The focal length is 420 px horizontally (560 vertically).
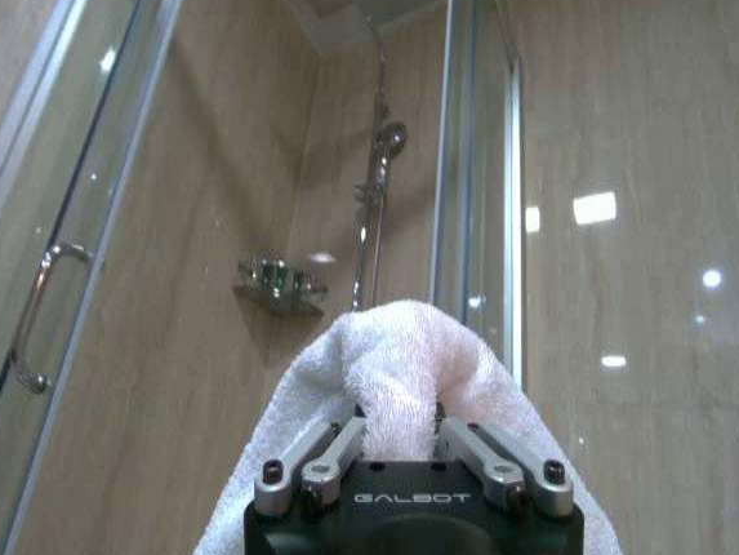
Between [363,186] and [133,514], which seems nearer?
[133,514]

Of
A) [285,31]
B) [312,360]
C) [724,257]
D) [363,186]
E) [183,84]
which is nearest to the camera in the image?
[312,360]

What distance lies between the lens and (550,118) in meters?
1.21

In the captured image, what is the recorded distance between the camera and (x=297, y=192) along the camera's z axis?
164.1cm

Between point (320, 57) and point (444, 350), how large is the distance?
5.851ft

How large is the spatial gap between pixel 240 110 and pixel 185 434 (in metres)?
0.79

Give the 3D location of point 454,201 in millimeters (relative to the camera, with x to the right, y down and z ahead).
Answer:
(161, -107, 791)

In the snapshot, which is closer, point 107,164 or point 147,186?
point 107,164

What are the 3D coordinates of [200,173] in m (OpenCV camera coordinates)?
(-0.511, -0.236, 1.278)

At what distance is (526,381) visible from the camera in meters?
1.02

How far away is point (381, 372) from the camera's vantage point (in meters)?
0.20

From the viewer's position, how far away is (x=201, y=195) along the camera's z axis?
127.8cm

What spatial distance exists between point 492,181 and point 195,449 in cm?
99.0

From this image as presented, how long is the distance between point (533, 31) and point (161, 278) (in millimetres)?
1252

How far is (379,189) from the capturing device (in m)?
1.41

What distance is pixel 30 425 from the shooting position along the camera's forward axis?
0.55 meters

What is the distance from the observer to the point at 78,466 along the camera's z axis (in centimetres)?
95.1

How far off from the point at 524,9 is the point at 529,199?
54.7 centimetres

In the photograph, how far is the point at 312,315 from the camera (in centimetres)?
142.1

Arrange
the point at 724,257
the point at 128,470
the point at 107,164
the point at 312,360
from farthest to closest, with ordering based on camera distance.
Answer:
the point at 128,470 > the point at 724,257 > the point at 107,164 > the point at 312,360

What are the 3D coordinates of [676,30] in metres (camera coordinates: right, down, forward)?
(0.813, -0.490, 1.093)

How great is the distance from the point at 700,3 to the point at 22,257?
1675 millimetres

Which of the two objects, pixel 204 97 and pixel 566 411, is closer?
pixel 566 411
